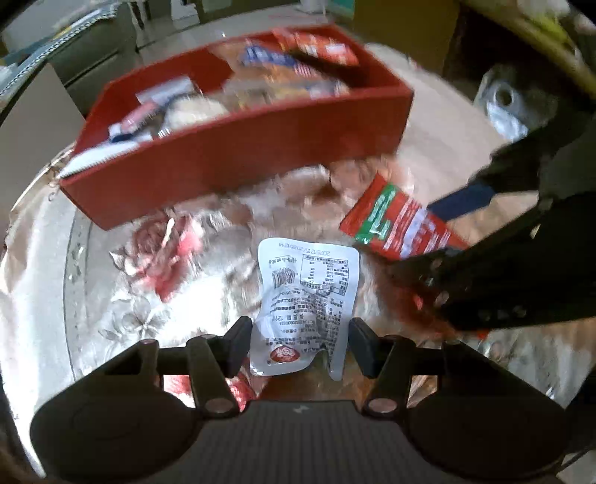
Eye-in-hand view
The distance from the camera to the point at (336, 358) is 15 cm.
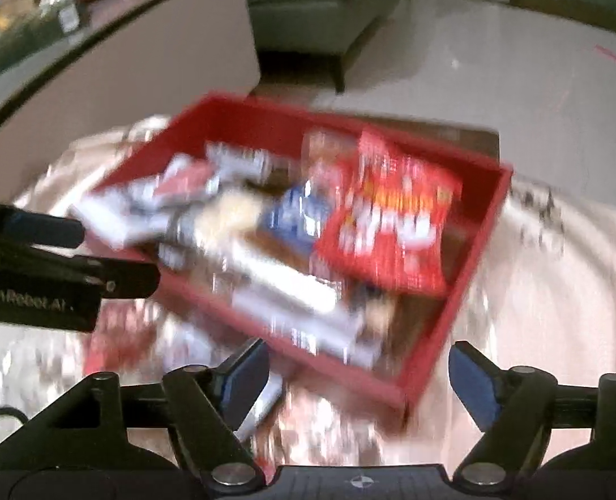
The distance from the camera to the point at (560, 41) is 111 cm.
